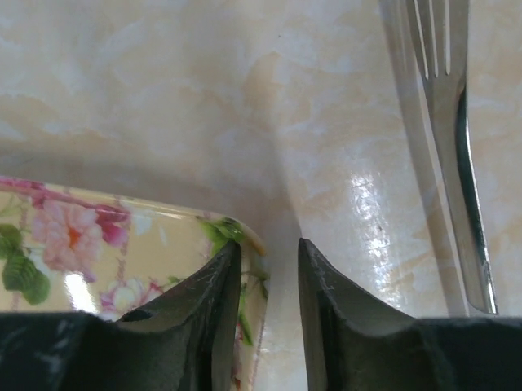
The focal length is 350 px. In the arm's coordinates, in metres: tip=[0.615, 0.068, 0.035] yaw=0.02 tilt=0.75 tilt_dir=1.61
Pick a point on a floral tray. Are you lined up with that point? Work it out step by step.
Floral tray: pixel (44, 248)
Spot straight below the gripper: (270, 244)
Offset right in the picture: about -0.098 m
Offset up in the picture: about -0.003 m
Picture right, in the arm's axes = (cos(yaw), sin(yaw)) = (cos(0.02), sin(0.02)) = (1.000, 0.020)
Picture up, in the arm's axes = (-sin(yaw), cos(yaw)) = (-0.020, 1.000)
Move = offset right * picture right + offset up * picture up = -0.098 * (1.000, 0.020) + (-0.003) * (-0.020, 1.000) = (-0.098, -0.005) m
New position = tip + move = (0.615, 0.068) + (-0.098, -0.005) = (0.517, 0.063) m
Distance to move = sqrt((-0.098)^2 + (-0.005)^2) = 0.098 m
Lined up (within 0.02 m)? 0.098 >= 0.02, so no
